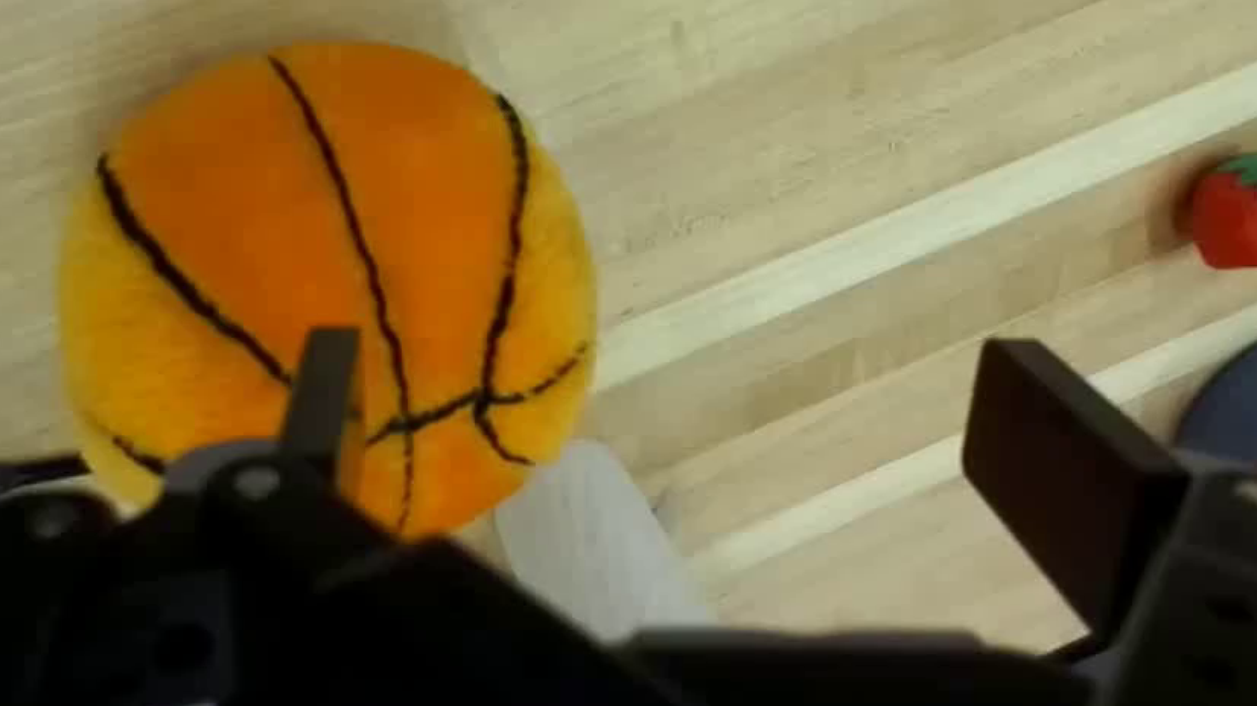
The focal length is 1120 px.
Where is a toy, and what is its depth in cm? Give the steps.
Position in the image: (330, 189)
Opposite edges: (64, 247), (594, 316)
Size in pixels = sqrt((594 - 64)^2 + (316 - 247)^2) = 534 px
Actual size: about 12.5 cm
Depth = focal length * actual size / size in pixels = 1120 * 12.5 / 534 = 26.2 cm
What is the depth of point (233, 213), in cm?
24.2
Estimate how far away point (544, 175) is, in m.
0.27
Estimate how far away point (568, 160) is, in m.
0.35
